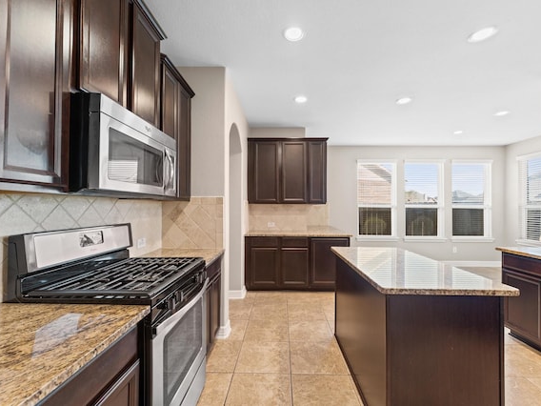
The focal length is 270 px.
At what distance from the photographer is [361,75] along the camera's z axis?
9.66 feet

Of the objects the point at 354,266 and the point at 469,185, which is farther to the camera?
the point at 469,185

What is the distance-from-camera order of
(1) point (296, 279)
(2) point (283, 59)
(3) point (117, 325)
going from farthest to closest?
1. (1) point (296, 279)
2. (2) point (283, 59)
3. (3) point (117, 325)

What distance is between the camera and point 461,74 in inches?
113

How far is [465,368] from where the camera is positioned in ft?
4.48

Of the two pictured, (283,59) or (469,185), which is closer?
(283,59)

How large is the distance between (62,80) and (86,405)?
1206 millimetres

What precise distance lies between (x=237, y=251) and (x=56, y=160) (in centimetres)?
272

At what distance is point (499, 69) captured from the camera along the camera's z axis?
272 centimetres

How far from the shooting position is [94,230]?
1755 mm

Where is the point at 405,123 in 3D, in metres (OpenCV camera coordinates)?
(2.34, -1.37, 4.62)

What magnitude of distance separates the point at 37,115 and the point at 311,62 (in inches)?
91.7

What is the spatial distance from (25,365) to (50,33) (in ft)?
3.89

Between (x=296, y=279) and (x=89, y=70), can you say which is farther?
(x=296, y=279)

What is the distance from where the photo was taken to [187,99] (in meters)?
2.67

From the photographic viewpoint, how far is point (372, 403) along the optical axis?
1.59 m

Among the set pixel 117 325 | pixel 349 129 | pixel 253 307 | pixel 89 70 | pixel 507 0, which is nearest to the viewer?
pixel 117 325

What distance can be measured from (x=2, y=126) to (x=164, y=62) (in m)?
1.51

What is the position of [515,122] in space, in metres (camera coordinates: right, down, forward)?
(4.07, -1.33, 4.37)

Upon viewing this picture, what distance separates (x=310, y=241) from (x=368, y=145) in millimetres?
3327

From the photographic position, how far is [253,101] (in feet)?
12.2

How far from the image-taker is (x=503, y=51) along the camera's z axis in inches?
95.3

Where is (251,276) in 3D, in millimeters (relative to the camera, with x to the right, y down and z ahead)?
(-277, 1133, 4179)
